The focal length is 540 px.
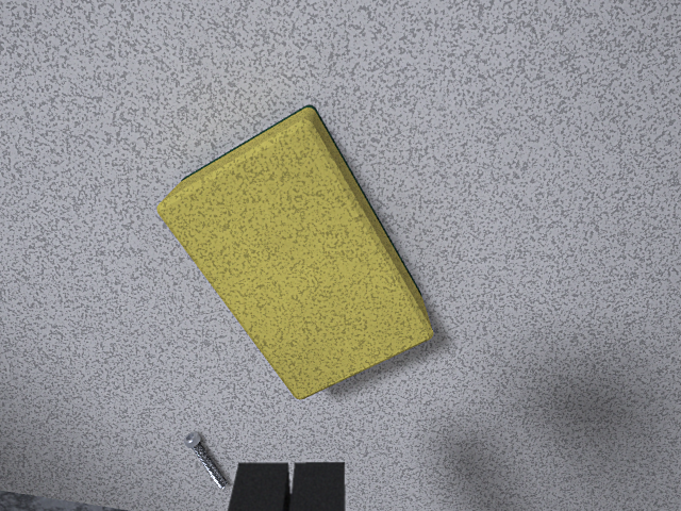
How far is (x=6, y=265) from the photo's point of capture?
234 mm

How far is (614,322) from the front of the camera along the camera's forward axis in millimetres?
247

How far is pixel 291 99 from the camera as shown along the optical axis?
207mm

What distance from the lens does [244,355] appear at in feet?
0.83

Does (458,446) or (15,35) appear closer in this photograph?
(15,35)

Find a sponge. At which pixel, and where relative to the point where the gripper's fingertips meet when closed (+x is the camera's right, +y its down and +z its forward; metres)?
(299, 254), offset (-0.006, -0.046, 0.096)

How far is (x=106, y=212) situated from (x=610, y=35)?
8.15 inches

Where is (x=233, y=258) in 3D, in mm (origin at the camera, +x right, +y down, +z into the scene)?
(-38, 1, 194)

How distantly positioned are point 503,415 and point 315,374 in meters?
0.11

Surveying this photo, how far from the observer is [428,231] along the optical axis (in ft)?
0.75

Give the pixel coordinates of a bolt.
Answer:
(204,458)

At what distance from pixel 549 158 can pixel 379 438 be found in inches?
6.15

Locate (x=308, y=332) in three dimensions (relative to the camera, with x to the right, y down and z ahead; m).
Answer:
(-0.012, 0.029, 0.206)

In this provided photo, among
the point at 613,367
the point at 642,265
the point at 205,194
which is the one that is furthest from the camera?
the point at 613,367

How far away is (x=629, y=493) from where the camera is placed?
29.0 cm

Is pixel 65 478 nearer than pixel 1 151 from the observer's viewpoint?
No

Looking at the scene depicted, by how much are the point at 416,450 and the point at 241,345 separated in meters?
0.11

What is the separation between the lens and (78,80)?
8.02 inches

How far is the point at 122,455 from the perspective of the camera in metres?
0.28
